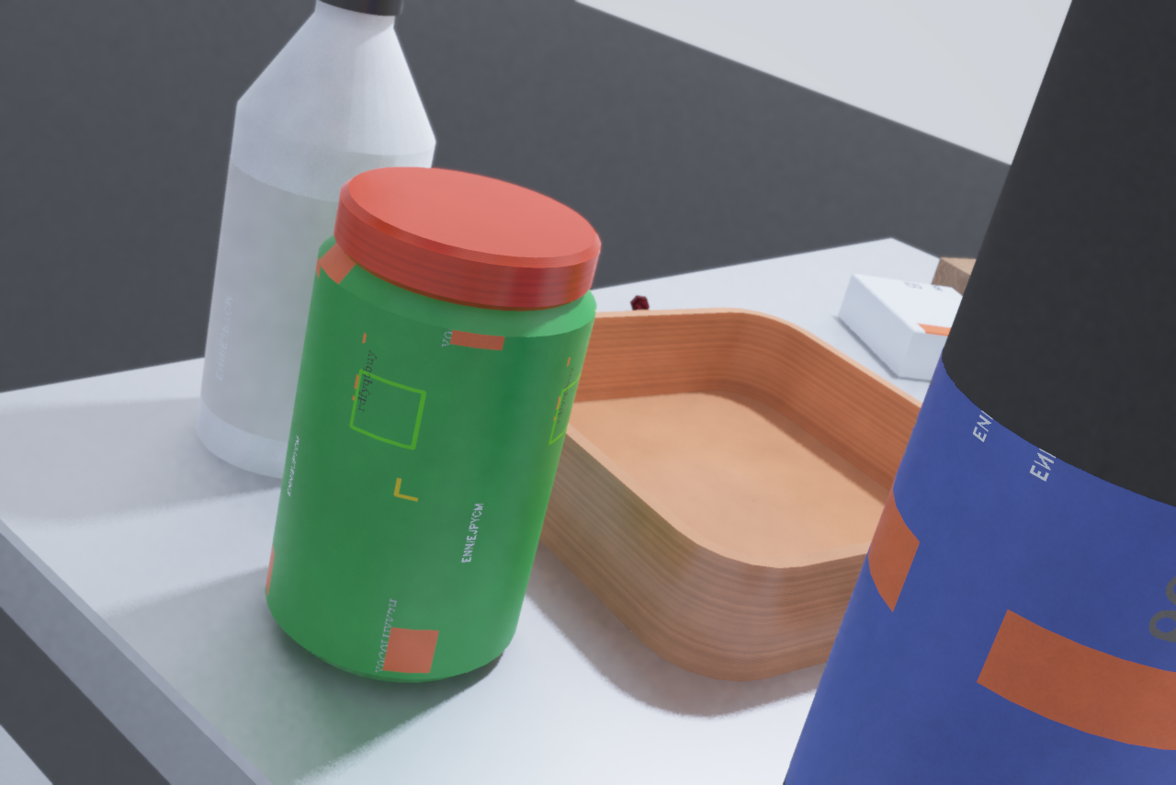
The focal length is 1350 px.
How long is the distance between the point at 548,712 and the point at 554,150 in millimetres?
3472

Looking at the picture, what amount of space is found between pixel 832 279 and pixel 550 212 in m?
0.51

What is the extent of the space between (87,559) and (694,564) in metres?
0.19

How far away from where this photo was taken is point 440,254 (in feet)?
1.10

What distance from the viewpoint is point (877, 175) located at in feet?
14.69

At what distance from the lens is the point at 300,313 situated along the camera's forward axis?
45.6cm

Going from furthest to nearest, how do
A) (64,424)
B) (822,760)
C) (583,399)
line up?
(583,399), (64,424), (822,760)

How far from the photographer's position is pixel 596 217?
328.7cm

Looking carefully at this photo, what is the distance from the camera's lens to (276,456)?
0.48 metres

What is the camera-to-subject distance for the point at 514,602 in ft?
1.32

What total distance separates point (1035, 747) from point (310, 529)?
0.664 feet

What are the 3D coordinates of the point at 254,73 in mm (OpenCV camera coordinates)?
(-933, -892, 3777)

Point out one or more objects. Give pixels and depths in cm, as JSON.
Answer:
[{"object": "bottle", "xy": [288, 209], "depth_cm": 44.2}]

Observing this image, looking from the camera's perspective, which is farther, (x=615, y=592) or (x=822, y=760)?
(x=615, y=592)

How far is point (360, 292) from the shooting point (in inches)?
13.65

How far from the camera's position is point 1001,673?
26.3 centimetres

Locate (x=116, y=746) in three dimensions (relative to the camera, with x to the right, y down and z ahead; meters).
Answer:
(-0.457, 0.343, 1.305)

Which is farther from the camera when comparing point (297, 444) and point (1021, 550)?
point (297, 444)
